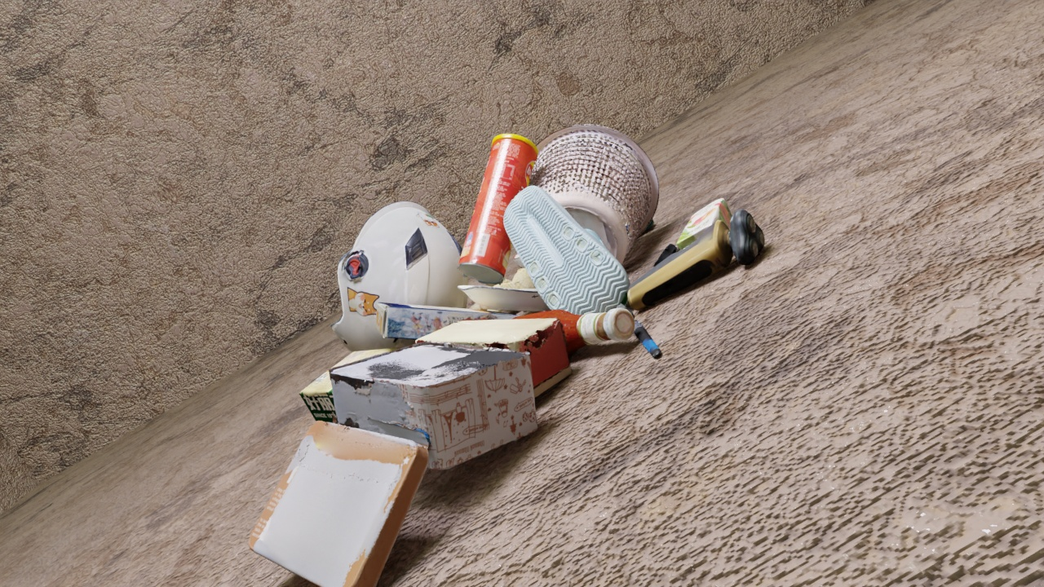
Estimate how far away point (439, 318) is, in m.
1.032
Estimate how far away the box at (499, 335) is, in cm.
82.5
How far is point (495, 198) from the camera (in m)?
1.048
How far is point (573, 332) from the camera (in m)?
0.825
